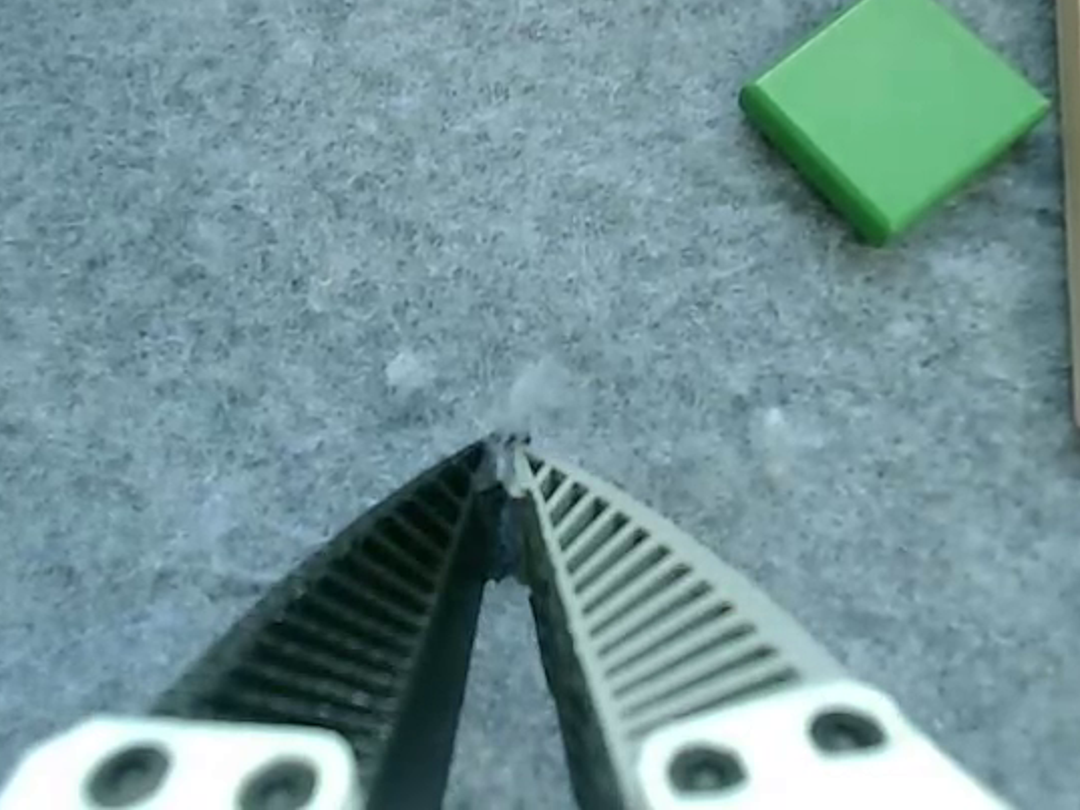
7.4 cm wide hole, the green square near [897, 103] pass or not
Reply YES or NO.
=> YES.
